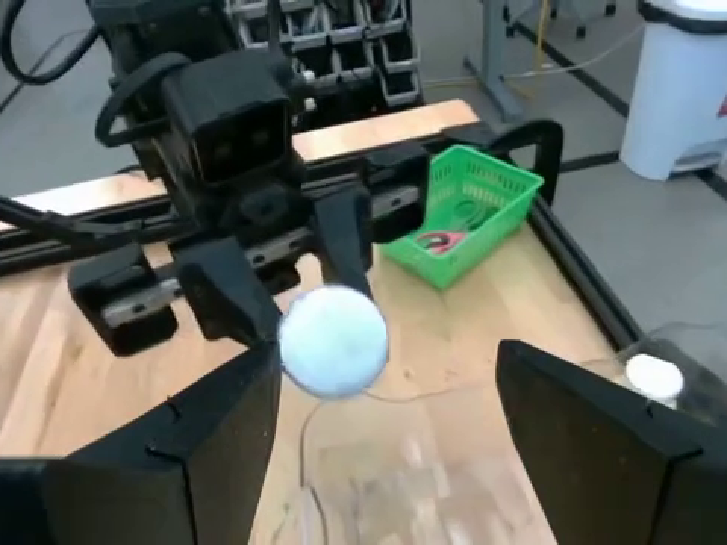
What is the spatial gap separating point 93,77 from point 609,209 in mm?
3266

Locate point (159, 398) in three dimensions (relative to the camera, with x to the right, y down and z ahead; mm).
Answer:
(-182, 113, 427)

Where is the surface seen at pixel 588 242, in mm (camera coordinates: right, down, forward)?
(727, -96, 1626)

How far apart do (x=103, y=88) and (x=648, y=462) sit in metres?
3.654

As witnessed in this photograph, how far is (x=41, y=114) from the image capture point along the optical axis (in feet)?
9.600

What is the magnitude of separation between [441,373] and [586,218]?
4.908 feet

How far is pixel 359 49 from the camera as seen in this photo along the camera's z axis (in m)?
2.034

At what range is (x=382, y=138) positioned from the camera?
2.197ft

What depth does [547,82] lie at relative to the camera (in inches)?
95.12

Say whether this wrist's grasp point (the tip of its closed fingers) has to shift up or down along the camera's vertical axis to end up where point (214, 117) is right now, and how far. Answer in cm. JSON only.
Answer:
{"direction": "up", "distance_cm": 8.1}

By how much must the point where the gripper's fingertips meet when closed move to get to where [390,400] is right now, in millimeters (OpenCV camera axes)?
(16, 85, 290)

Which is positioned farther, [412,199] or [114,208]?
[114,208]

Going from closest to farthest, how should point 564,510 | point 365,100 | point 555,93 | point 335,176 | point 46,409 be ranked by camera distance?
point 564,510 < point 46,409 < point 335,176 < point 365,100 < point 555,93

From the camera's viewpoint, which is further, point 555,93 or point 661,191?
point 555,93

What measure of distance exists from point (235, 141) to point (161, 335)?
0.108 metres

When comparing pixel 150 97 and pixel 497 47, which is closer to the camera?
pixel 150 97

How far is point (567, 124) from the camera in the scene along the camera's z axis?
2.133 metres

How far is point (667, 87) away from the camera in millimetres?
1589

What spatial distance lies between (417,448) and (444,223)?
0.258 meters

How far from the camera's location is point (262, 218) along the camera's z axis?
0.238 meters

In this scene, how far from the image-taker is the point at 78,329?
50.1cm

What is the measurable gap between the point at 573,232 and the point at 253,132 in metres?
1.639

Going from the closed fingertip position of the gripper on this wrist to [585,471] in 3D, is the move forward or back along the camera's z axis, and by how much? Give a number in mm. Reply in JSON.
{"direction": "back", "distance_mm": 33}

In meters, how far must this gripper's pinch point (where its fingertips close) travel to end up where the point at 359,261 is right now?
0.111

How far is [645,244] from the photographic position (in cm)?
159.0

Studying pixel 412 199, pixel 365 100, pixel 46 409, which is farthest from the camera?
pixel 365 100

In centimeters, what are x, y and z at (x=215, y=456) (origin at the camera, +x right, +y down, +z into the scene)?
(-2.0, 2.5, 6.7)
